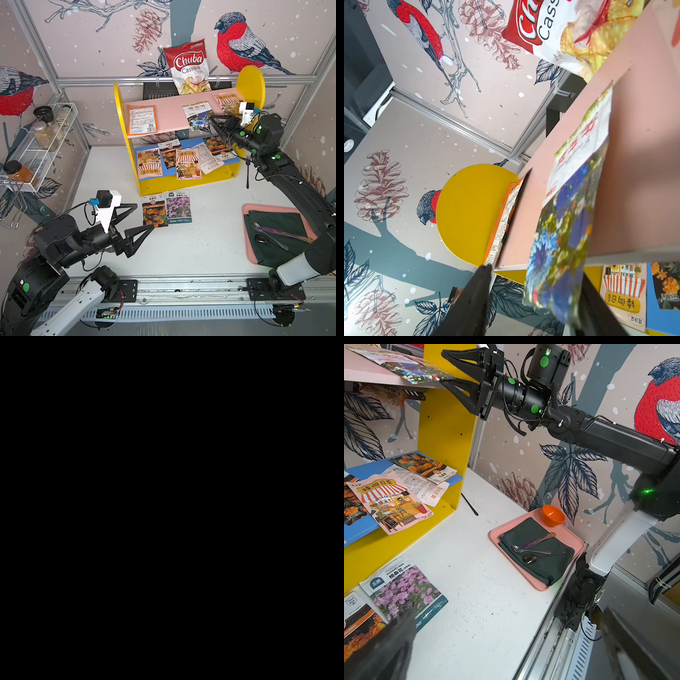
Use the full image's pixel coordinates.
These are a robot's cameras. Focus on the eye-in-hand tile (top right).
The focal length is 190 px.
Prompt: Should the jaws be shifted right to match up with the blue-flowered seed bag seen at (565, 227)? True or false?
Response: True

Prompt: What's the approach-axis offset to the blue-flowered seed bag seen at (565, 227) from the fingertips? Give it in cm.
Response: 1.1 cm.

